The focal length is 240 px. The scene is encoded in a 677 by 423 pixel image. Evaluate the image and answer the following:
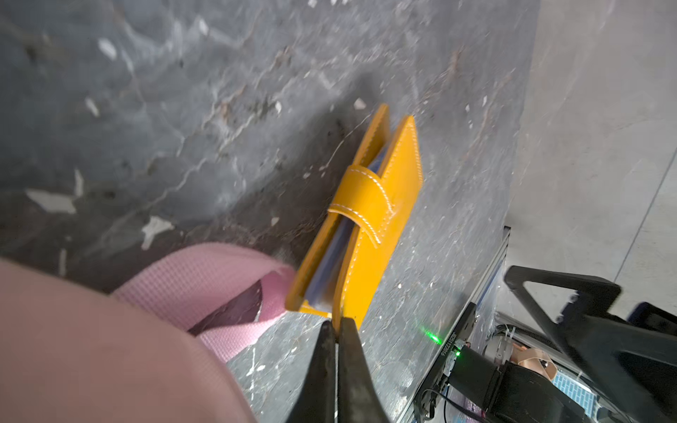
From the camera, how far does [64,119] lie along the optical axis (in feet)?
0.208

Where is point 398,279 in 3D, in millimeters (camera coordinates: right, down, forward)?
(56, 68, 219)

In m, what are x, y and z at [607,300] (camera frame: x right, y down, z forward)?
(0.211, 0.073, 0.185)

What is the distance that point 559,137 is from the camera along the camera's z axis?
1.382 ft

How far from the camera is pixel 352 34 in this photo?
121 millimetres

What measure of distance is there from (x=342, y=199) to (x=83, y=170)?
0.083 m

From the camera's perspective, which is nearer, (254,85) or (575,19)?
(254,85)

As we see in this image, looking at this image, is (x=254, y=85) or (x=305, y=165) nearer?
(x=254, y=85)

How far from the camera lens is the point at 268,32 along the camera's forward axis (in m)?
0.094

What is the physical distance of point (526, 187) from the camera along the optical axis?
0.492 metres

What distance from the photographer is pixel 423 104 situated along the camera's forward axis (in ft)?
0.597

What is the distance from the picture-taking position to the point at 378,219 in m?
0.108

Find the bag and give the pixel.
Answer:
[92, 348]

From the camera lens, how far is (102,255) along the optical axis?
0.075 meters

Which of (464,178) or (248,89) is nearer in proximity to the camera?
(248,89)

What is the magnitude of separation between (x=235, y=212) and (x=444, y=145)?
0.640 feet

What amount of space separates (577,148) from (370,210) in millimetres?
515
